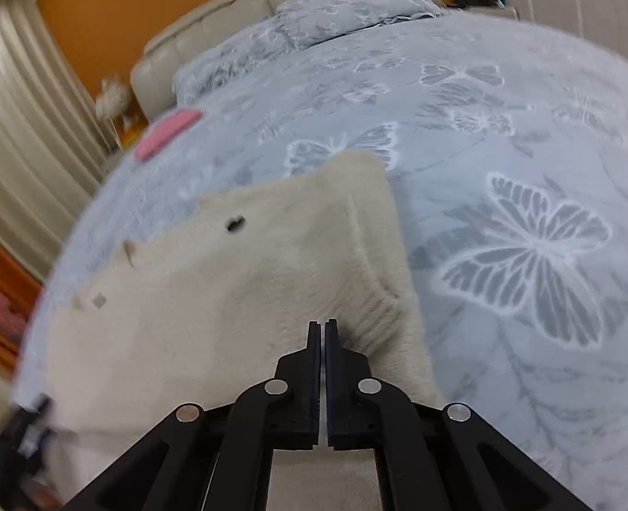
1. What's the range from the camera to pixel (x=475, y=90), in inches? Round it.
Looks like 12in.
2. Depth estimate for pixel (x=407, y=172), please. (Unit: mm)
Approximately 249mm.
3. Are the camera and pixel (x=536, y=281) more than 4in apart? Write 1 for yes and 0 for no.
1
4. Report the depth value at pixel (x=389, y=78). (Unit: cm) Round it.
Estimated at 43cm.
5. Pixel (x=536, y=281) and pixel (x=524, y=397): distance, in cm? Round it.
Approximately 8cm.
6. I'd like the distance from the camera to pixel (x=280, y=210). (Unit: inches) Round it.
Close to 10in.
